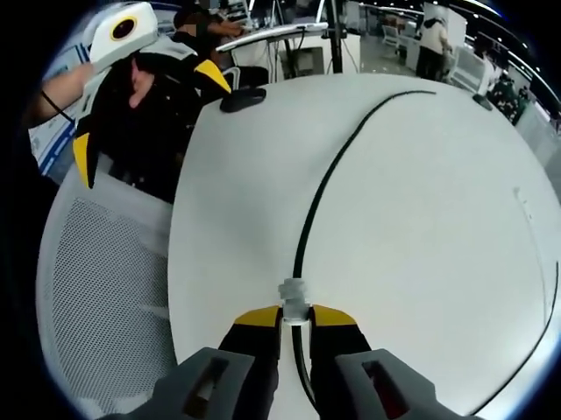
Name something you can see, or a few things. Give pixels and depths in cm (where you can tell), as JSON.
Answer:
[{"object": "long black cable", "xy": [323, 185]}, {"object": "small white plastic cable gland", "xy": [295, 295]}, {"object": "white bench", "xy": [429, 228], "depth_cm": 15.3}]

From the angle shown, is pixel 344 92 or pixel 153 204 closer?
pixel 153 204

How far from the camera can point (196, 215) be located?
0.21m

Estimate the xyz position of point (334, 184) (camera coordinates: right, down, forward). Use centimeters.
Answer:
(5.0, -3.7, 19.6)

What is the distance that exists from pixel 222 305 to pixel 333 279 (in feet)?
0.34

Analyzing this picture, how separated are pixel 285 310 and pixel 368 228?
109 mm

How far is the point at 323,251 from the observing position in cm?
16.3

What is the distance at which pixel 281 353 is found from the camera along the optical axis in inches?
4.91

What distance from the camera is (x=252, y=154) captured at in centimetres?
24.0

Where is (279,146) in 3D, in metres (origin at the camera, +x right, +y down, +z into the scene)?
(-0.013, -0.097, 0.239)

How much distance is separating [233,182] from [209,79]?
0.13m

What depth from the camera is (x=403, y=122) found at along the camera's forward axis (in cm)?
23.9

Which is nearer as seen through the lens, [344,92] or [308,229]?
[308,229]

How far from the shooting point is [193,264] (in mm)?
176

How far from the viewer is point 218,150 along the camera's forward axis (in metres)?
0.26

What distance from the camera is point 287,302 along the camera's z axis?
4.33 inches

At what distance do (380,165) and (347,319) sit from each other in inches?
7.25

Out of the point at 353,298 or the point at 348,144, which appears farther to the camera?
the point at 348,144
